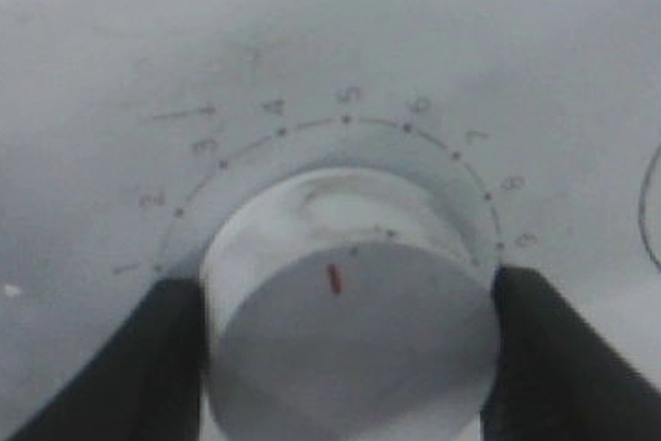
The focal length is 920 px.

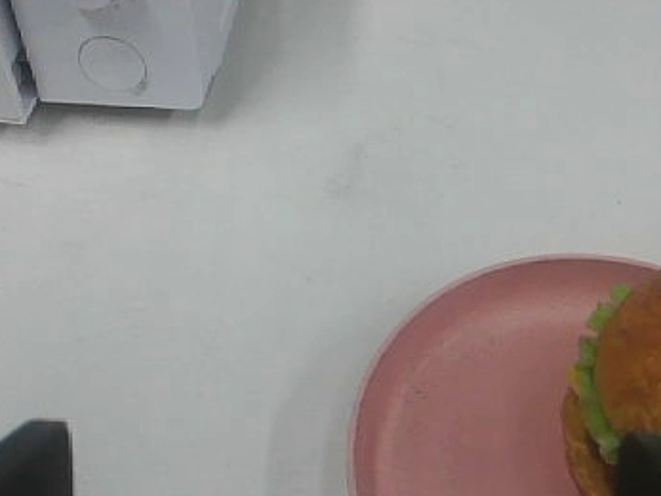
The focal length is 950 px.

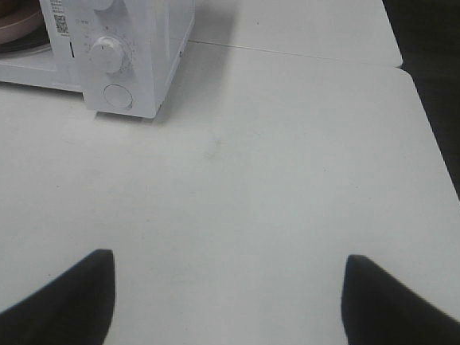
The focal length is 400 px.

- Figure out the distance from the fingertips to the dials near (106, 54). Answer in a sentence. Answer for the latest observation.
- That's about 39.4 cm.
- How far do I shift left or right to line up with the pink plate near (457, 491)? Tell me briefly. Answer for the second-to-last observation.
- Should be 4.6 cm to the right.
